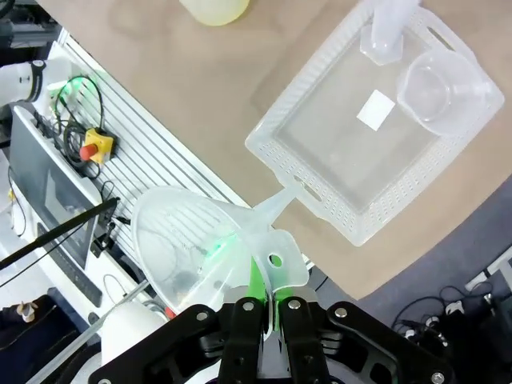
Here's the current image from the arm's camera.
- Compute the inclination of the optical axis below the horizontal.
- 63°.
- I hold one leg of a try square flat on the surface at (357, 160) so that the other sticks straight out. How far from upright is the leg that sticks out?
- 0°.
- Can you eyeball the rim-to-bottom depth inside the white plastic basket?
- 7 centimeters.
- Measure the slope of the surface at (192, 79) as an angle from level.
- 0°.
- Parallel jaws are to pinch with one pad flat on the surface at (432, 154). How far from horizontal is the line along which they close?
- 2°.
